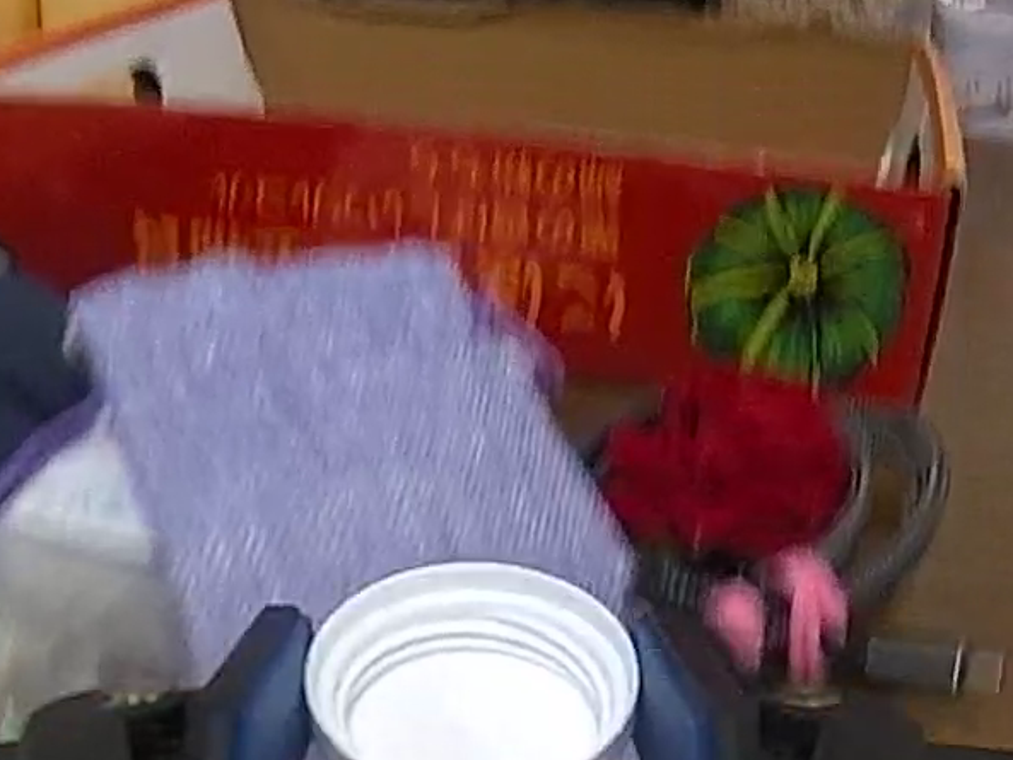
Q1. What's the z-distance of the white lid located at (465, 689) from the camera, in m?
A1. 0.125 meters.

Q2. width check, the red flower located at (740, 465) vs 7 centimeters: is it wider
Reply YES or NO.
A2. NO.

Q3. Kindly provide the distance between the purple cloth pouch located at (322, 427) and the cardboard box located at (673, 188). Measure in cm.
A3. 13.5 centimeters.

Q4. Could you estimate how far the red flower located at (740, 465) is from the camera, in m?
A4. 0.263 meters.

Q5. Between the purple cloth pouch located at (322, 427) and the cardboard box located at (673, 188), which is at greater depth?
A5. The cardboard box.

